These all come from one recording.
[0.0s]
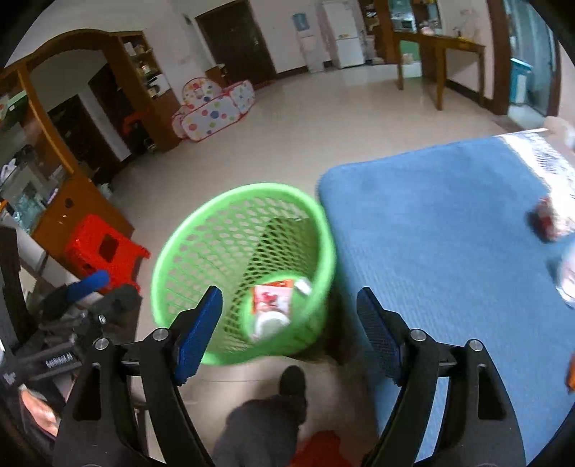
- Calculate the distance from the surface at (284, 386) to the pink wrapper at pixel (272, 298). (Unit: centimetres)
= 45.1
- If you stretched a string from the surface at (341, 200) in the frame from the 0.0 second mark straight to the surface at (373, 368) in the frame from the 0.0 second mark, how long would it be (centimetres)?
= 17.2
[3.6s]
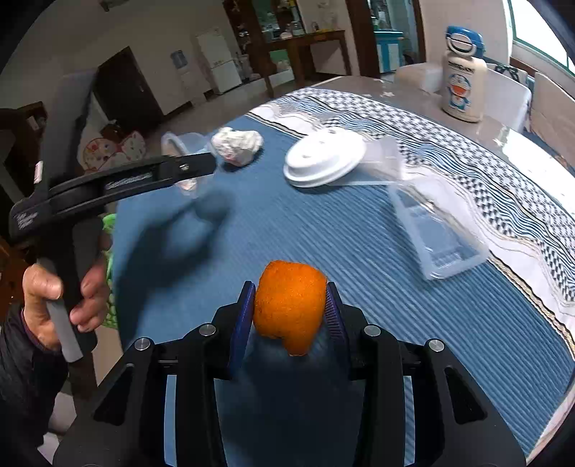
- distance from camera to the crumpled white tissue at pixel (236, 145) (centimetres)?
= 25.0
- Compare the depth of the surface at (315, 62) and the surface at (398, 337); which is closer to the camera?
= surface at (398, 337)
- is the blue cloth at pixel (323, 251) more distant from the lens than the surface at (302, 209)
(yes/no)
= No.
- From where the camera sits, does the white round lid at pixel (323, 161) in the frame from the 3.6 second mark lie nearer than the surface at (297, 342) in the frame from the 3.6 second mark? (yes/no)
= No.
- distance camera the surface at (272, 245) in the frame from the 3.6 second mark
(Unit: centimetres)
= 19.5
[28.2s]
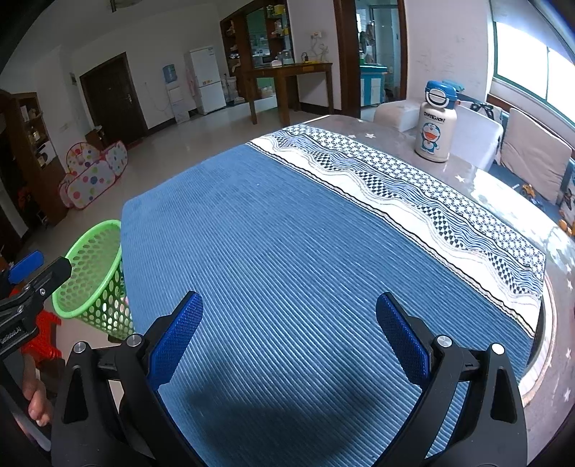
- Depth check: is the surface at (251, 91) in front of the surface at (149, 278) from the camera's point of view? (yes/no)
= No.
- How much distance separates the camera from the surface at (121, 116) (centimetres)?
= 296.4
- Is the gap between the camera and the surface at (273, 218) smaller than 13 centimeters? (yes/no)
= No.
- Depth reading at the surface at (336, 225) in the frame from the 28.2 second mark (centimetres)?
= 28.1
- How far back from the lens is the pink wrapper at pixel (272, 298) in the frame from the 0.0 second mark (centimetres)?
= 44.4
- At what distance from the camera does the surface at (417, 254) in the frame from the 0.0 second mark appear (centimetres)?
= 17.3
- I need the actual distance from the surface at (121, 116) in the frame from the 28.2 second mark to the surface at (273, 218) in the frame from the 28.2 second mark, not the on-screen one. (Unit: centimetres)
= 479.7
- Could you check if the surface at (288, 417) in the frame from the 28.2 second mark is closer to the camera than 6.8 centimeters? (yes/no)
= No.
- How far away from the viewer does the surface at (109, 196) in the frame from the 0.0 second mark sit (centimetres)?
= 256.9
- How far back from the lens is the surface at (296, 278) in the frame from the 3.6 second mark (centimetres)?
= 11.2
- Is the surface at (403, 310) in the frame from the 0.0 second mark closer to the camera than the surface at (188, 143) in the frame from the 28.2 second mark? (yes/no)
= Yes.
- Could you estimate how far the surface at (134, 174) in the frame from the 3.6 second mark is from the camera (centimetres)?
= 10.0
